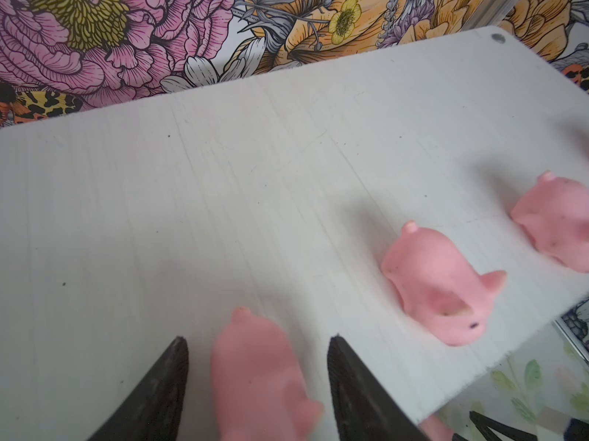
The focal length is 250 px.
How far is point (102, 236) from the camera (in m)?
0.117
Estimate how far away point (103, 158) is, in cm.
13.6
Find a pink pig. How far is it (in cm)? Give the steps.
Location: (446, 296)
Edge pixels: (418, 321), (460, 252)
Apparent span = √((460 − 418)² + (321 − 252)²) = 81 px
Actual span ≈ 3.2 cm
Depth = focal length × actual span / apparent span = 250 × 3.2 / 81 = 9.9 cm
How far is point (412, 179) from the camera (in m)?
0.150
